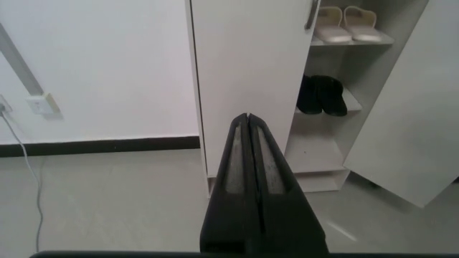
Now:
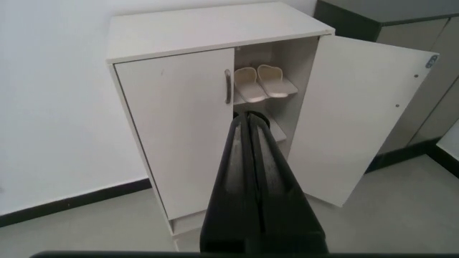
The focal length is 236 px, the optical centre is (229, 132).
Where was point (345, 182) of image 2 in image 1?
[435, 171]
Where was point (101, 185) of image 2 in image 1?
[146, 134]
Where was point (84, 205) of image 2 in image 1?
[127, 152]
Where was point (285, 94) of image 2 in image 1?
[379, 39]
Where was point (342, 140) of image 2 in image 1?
[447, 109]
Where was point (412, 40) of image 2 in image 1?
out of view
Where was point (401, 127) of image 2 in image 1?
out of view
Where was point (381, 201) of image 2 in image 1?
out of view
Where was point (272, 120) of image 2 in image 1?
[344, 89]
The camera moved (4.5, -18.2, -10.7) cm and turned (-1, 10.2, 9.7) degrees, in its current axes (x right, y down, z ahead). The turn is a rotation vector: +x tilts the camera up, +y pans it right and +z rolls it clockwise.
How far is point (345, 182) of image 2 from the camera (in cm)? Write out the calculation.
Match in image 1: (435, 171)
Lens distortion: small
Without the rotation = (435, 171) rotated by (1, -10.2, -9.7) degrees = (373, 135)
Disparity in y = 135 − 182 = -47 px
Pixels from centre = 135 − 132 = 3 px
Depth = (focal length × move down − pixels from centre × move ahead) ÷ disparity = (236 × (-18.2) − 3 × (-10.7)) ÷ (-47) = (-4295.2 − (-32.1)) ÷ (-47) = -4263.1 ÷ (-47) = 90.7 cm
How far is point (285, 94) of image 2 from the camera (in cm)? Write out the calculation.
Match in image 1: (379, 39)
Lens distortion: small
Without the rotation = (379, 39) rotated by (1, -10.2, -9.7) degrees = (310, 23)
Disparity in y = 23 − 94 = -71 px
Pixels from centre = 23 − 132 = -109 px
Depth = (focal length × move down − pixels from centre × move ahead) ÷ disparity = (236 × (-18.2) − (-109) × (-10.7)) ÷ (-71) = (-4295.2 − 1166.3) ÷ (-71) = -5461.5 ÷ (-71) = 76.9 cm
